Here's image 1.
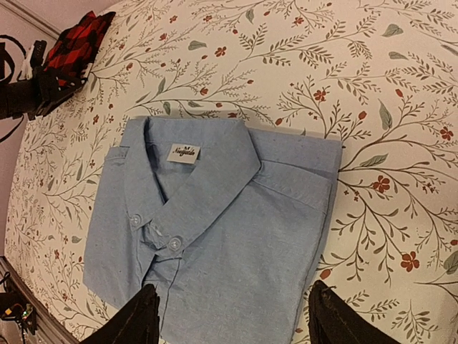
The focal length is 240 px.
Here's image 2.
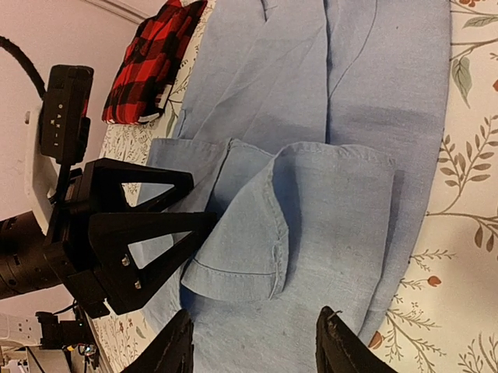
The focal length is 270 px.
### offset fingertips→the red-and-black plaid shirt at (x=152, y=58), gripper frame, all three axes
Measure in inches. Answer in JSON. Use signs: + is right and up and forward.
{"right_in": -5.9, "up_in": 4.4, "forward_in": 13.4}

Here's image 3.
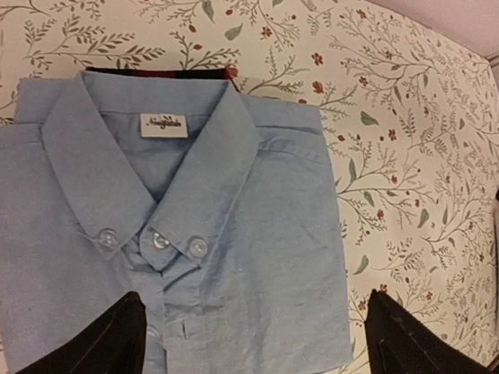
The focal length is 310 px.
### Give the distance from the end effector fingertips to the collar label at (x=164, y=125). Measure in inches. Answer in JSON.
{"estimate_in": 5.9}

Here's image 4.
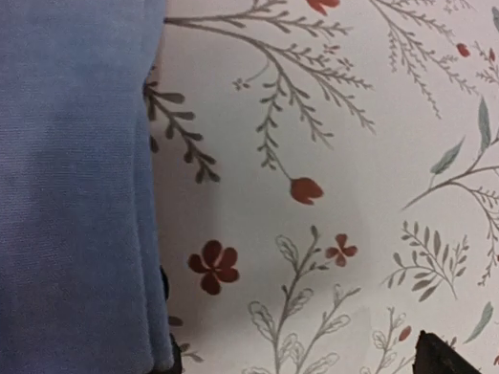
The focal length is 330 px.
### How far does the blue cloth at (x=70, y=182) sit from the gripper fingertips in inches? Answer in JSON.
{"estimate_in": 3.2}

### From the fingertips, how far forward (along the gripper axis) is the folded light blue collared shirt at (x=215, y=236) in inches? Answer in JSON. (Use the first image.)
{"estimate_in": 4.1}

